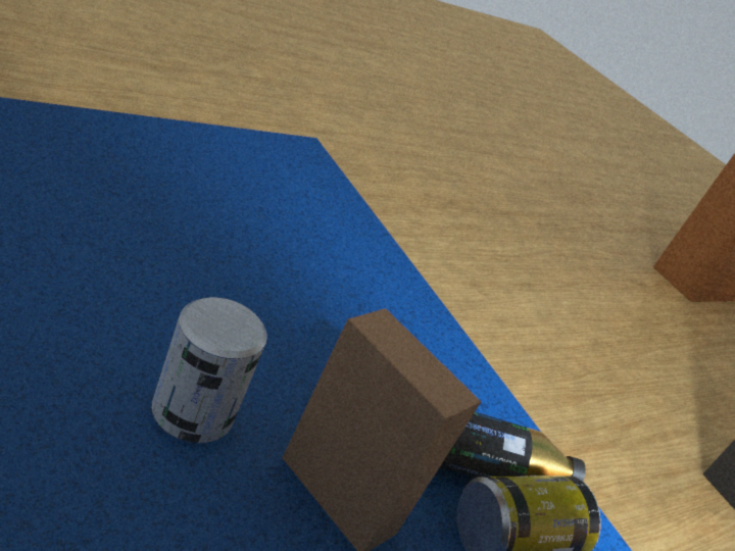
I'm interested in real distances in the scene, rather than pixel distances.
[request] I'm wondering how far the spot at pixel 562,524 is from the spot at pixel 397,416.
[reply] 19.9 centimeters
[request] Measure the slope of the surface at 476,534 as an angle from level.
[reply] 90°
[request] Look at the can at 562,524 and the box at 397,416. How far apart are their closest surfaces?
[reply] 6.1 centimeters
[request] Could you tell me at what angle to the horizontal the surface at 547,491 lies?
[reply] 3°
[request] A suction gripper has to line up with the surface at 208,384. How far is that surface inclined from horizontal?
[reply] 90°
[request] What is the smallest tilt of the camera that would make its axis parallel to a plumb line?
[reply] 59°
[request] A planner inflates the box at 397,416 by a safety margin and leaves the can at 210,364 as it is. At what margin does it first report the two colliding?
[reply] 5.3 centimeters
